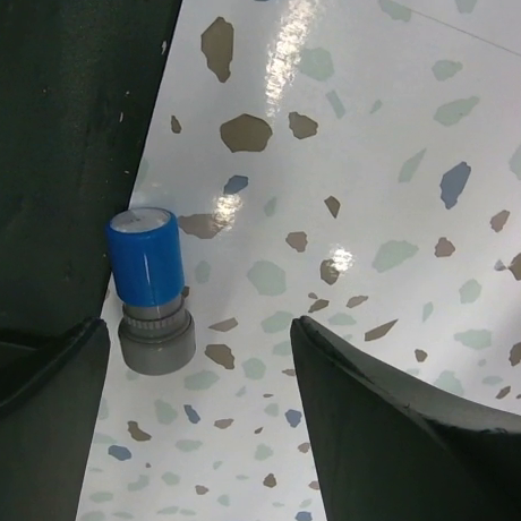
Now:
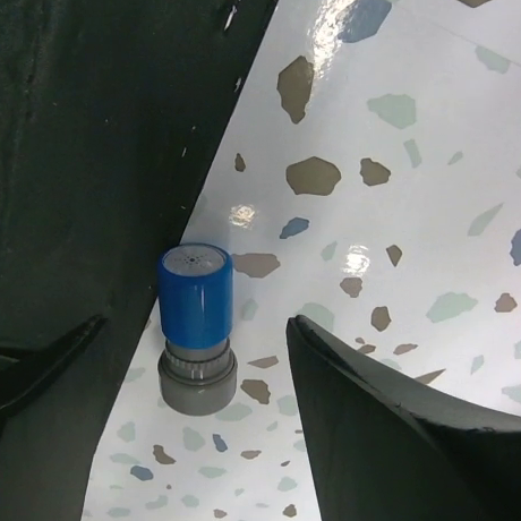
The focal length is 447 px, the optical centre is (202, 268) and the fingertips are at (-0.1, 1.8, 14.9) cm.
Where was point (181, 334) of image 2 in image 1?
[135, 293]
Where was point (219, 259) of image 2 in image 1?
[163, 216]
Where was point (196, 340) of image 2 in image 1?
[149, 297]
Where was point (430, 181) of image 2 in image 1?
[356, 131]
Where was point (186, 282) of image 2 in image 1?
[132, 239]
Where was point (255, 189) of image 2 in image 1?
[193, 150]
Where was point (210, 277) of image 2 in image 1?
[155, 232]
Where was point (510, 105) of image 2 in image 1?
[418, 52]
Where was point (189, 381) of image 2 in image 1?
[148, 340]
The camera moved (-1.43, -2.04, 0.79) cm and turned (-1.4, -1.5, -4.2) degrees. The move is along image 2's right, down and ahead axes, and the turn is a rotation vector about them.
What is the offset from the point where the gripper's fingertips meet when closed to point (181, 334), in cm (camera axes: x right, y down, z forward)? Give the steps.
In image 1: (135, 293)
Lens distortion: small
Without the rotation = (135, 293) rotated by (1.4, 1.5, 4.2) degrees = (146, 277)
Shift in y = 277 - 334 = -57 px
Pixels from centre = 277 - 268 = 9 px
Depth = (focal length * move down - pixels from centre * move ahead) / shift = (447 * (-2.04) - 9 * 0.79) / (-57) = (-911.88 - 7.11) / (-57) = -918.99 / (-57) = 16.1 cm
Right of the camera = (x - centre x) * depth / focal length = (181 - 202) * 16.1 / 447 = -0.8 cm
Down from the camera = (y - centre y) * depth / focal length = (334 - 268) * 16.1 / 447 = 2.4 cm
Offset = (right, down, depth) - fingertips = (-0.8, 2.4, 16.1) - (-0.1, 1.8, 14.9) = (-0.7, 0.6, 1.2) cm
Between the fingers? maybe
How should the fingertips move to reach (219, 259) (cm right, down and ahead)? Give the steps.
In image 1: (163, 216)
Lens distortion: small
Without the rotation = (163, 216) rotated by (1.4, 1.5, 4.2) degrees = (179, 203)
Shift in y = 203 - 259 = -56 px
Pixels from centre = 203 - 268 = -65 px
Depth = (focal length * move down - pixels from centre * move ahead) / shift = (447 * (-2.04) - (-65) * 0.79) / (-56) = (-911.88 - (-51.35)) / (-56) = -860.53 / (-56) = 15.4 cm
Right of the camera = (x - centre x) * depth / focal length = (219 - 202) * 15.4 / 447 = 0.6 cm
Down from the camera = (y - centre y) * depth / focal length = (259 - 268) * 15.4 / 447 = -0.3 cm
Offset = (right, down, depth) - fingertips = (0.6, -0.3, 15.4) - (-0.1, 1.8, 14.9) = (0.7, -2.1, 0.5) cm
Between the fingers? no
